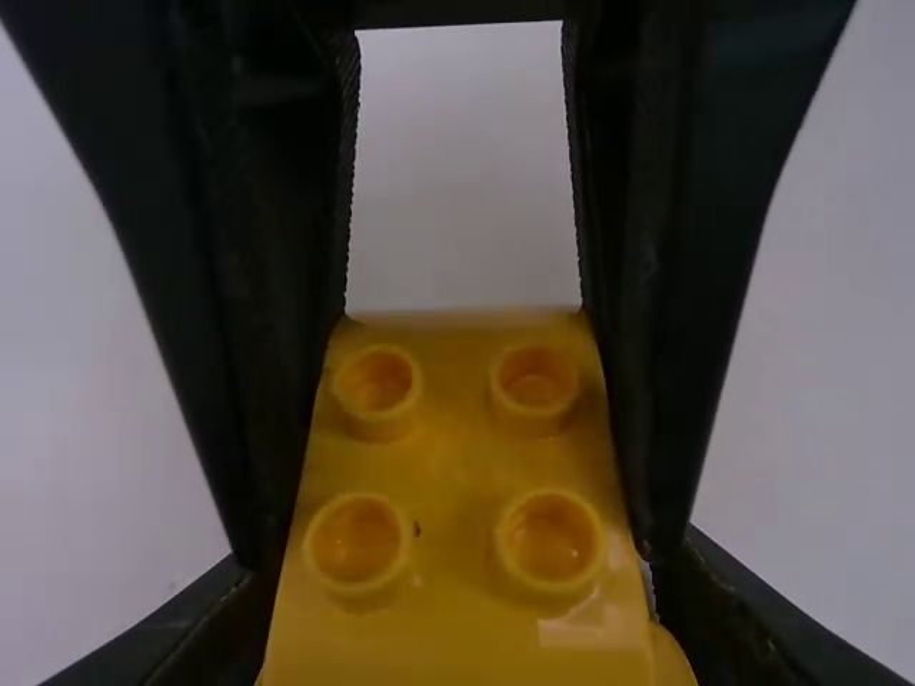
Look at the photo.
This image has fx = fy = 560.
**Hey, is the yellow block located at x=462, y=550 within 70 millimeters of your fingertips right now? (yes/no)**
yes

